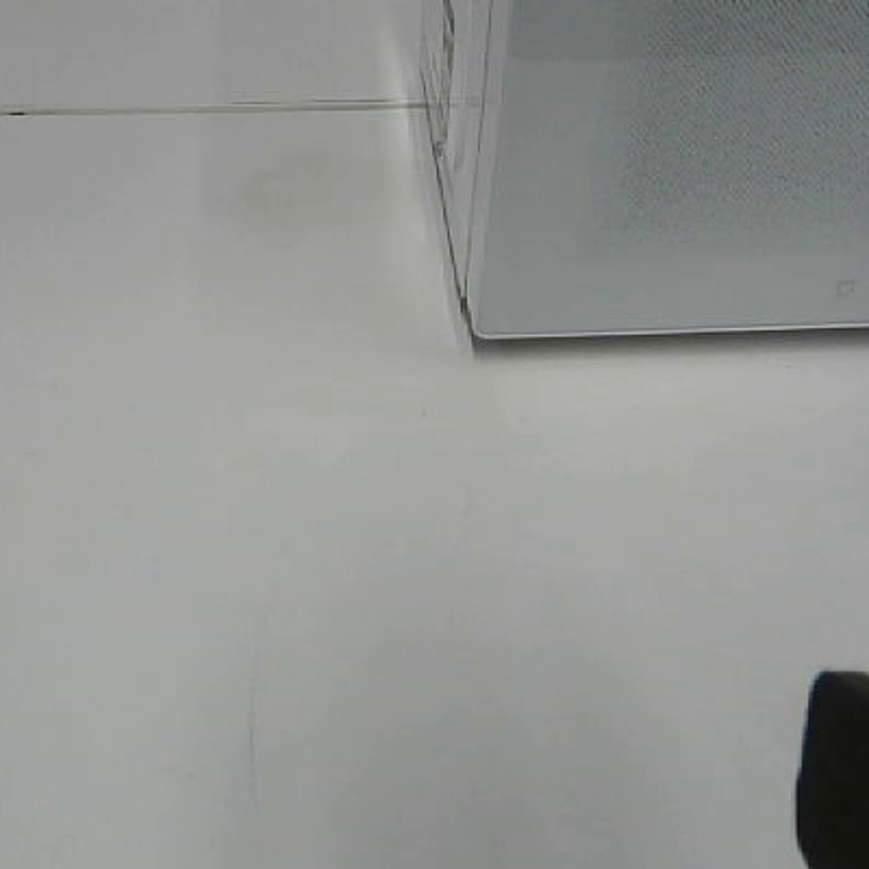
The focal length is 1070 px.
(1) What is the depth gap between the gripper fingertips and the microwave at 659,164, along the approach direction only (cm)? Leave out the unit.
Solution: 37.5
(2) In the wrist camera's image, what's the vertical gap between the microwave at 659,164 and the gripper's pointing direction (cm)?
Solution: up: 3.3
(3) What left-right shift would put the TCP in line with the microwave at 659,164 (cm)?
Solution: right: 13.2
